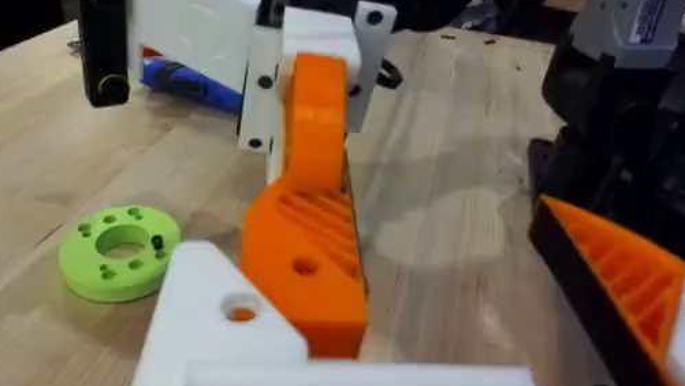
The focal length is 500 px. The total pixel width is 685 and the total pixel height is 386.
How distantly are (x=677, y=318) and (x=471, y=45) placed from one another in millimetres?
768

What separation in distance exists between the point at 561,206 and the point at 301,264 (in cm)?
10.9

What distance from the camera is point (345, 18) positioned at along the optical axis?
22.6 centimetres

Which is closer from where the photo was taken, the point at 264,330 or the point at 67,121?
the point at 264,330

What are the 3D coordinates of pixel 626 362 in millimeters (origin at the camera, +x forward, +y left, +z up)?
(154, -83, -49)

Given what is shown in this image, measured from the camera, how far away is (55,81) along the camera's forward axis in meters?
0.60

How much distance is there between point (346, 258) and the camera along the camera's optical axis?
0.518 feet

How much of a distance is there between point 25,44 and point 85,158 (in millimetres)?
334

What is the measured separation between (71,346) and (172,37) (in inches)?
8.12

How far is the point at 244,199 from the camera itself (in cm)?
45.3

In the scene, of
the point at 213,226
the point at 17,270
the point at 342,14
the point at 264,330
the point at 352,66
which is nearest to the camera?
the point at 264,330

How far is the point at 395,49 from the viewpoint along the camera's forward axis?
0.80m

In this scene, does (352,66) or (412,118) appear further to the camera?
(412,118)

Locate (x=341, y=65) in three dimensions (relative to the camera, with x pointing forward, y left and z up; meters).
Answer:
(0.187, 0.001, 0.048)

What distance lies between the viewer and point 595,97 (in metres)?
0.40

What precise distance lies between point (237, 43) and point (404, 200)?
0.26 meters

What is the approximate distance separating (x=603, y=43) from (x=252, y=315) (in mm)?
371

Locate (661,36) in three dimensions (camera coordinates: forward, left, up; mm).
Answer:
(381, -231, 114)

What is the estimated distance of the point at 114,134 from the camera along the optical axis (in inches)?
20.31

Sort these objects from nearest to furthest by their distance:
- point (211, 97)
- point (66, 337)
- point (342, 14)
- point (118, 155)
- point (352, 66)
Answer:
1. point (352, 66)
2. point (342, 14)
3. point (66, 337)
4. point (118, 155)
5. point (211, 97)

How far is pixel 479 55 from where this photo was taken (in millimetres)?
821

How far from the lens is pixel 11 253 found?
0.36 metres

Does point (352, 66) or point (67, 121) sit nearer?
point (352, 66)
